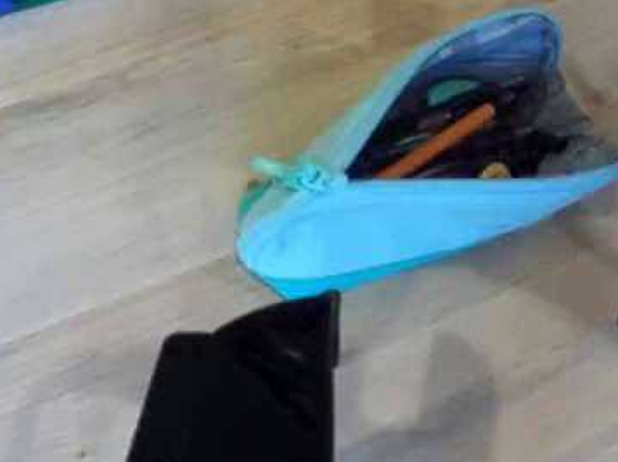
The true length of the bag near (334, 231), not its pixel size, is 22.8 centimetres.
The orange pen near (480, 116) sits 38.5 centimetres from the camera.
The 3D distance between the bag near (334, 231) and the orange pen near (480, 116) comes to 12.2 centimetres.
